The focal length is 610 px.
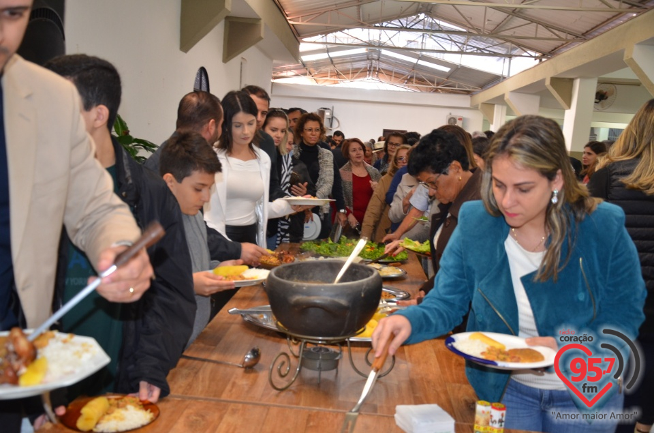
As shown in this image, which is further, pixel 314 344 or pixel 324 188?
pixel 324 188

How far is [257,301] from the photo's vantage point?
245cm

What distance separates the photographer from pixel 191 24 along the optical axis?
618 centimetres

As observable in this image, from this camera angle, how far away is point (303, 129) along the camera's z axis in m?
5.17

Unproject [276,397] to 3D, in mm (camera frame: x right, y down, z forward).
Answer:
(-131, 466, 1565)

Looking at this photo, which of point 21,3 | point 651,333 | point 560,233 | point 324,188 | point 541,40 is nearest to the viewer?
point 21,3

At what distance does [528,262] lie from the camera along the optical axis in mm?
1725

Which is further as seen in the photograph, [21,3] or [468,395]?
[468,395]

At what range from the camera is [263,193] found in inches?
138

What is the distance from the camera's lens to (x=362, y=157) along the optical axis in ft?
19.7

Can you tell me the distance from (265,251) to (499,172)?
1.49 m

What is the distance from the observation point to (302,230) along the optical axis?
4.73 m

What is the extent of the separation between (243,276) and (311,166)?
2913 millimetres

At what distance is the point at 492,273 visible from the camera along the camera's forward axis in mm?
1728

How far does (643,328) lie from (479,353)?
1.33 meters

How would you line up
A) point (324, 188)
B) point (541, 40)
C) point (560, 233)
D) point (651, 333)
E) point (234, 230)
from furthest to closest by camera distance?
point (541, 40) → point (324, 188) → point (234, 230) → point (651, 333) → point (560, 233)

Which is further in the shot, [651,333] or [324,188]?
[324,188]

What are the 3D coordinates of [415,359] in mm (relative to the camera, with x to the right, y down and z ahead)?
(278, 448, 1909)

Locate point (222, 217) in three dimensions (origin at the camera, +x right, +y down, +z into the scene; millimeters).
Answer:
(-558, 4, 3236)

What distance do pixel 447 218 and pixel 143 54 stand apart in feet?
11.6

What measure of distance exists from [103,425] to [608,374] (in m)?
1.33

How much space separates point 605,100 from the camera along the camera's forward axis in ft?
46.4

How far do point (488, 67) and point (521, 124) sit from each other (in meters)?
14.5
